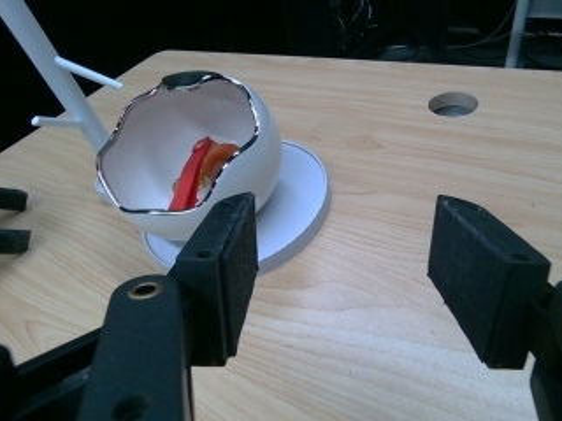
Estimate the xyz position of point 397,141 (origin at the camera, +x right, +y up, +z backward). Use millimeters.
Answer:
(115, 68, -365)

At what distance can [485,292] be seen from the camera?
74 mm

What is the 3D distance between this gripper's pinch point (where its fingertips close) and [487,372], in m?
0.157

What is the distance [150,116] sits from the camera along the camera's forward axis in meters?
0.329

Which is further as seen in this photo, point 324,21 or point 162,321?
point 324,21

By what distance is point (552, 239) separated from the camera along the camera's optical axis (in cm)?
24.8

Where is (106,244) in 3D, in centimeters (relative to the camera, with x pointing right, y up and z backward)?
(-15.9, -3.1, -36.3)

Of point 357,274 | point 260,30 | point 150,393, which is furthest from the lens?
point 260,30

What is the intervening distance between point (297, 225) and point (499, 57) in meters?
1.771

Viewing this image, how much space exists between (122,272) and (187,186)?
0.313ft

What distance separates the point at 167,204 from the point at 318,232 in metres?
0.134

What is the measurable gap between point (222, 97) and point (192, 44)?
46.87 inches

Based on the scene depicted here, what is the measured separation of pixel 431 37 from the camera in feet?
4.922

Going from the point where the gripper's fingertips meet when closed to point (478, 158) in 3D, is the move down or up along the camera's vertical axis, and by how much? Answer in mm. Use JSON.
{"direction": "up", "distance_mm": 52}

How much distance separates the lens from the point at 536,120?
0.337 m

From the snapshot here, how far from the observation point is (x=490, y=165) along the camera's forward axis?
312mm

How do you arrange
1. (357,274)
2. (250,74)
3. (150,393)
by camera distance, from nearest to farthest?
1. (150,393)
2. (357,274)
3. (250,74)

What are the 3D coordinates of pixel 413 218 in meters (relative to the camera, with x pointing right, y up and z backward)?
(0.104, -0.006, -0.292)

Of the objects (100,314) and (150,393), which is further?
(100,314)

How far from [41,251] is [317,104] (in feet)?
1.063

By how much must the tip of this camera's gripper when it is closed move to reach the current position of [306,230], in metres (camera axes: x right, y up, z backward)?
(0.002, -0.009, -0.184)

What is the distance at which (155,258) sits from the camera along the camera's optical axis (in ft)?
1.028

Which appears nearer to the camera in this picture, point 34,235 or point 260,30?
point 34,235

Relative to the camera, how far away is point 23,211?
439 mm

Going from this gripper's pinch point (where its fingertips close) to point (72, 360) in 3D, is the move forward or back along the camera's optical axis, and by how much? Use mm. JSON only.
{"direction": "back", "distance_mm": 43}

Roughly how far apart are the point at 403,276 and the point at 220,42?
1.454 m

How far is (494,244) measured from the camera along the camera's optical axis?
0.241 feet
